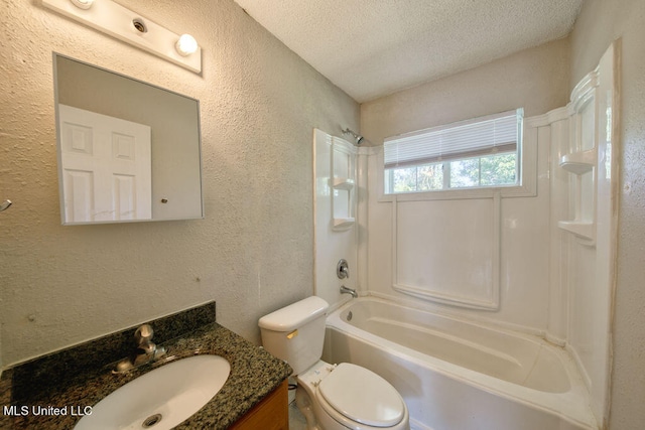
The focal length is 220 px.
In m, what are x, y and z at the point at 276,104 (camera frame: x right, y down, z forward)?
(-0.29, -0.70, 1.41)

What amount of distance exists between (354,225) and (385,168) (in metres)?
0.63

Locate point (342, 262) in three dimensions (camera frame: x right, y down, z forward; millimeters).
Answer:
(178, 428, 2016)

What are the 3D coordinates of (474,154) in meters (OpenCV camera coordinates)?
(1.20, -0.48, 1.77)

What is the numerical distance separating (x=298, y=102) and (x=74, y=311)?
154 centimetres

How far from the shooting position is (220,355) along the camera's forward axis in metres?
0.87

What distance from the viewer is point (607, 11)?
0.93m

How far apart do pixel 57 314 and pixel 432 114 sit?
8.06ft

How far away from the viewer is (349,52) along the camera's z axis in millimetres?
1541

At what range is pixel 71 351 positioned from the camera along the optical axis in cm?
73

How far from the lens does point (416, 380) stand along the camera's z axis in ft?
4.22

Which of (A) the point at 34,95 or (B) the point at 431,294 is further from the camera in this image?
(B) the point at 431,294

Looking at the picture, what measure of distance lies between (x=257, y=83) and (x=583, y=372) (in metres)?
2.37

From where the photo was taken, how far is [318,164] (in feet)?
5.63

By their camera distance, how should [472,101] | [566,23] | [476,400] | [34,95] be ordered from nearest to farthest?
[34,95], [476,400], [566,23], [472,101]

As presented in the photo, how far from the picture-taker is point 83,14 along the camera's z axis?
74 centimetres

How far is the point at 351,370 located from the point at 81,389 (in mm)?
1126

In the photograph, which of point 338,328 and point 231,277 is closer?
point 231,277

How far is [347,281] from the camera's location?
2105 mm

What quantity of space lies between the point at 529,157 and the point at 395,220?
1.03 meters

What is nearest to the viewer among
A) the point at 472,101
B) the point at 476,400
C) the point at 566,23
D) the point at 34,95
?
the point at 34,95

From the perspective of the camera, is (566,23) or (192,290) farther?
(566,23)

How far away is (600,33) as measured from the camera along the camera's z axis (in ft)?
3.29
